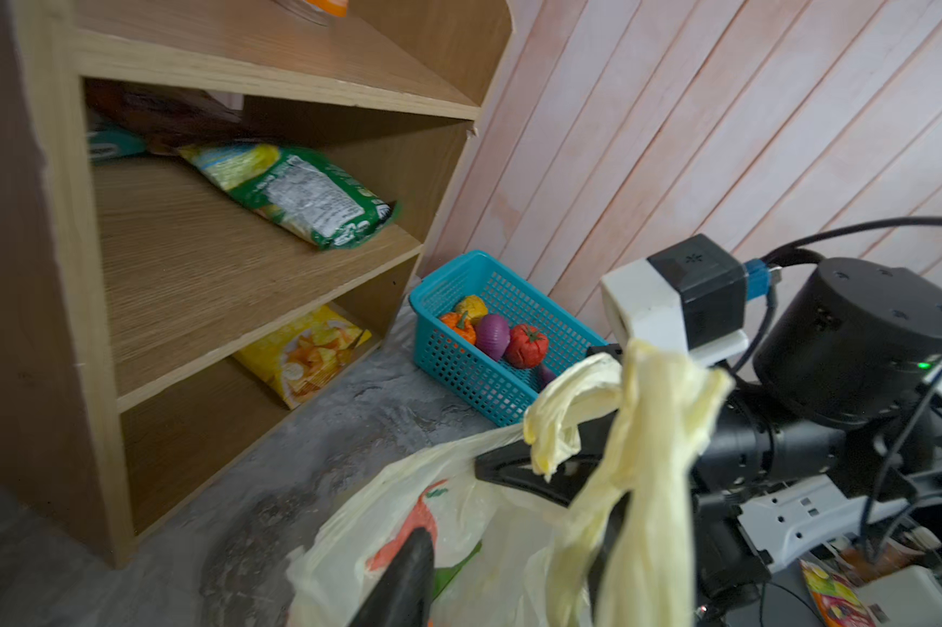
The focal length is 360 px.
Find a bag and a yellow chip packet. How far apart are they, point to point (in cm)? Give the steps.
Bag: at (438, 503), depth ~ 20.0 cm
Yellow chip packet: at (297, 359), depth ~ 39.3 cm
Gap in the image plane ~ 19.9 cm
Depth gap = 39.3 - 20.0 = 19.3 cm
Distance = sqrt(gap in the image plane**2 + depth gap**2) = sqrt(19.9**2 + 19.3**2) = 27.7 cm
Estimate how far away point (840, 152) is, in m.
0.51
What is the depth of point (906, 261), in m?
0.54
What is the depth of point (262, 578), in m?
0.29
